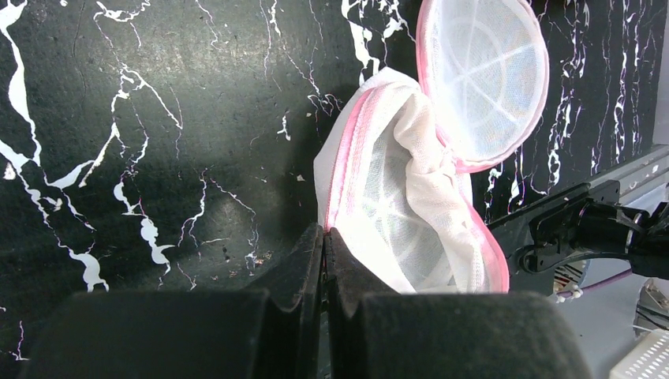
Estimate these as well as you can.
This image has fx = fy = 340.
### Is point (137, 136) nearer to the point the photo was taken from than point (592, 117)?
yes

### Who's closer to the camera, point (105, 74) or point (235, 27)?
point (105, 74)

### Point (272, 46) is how far from the camera? Use centimeters. A rough figure will do. Just the number.
21

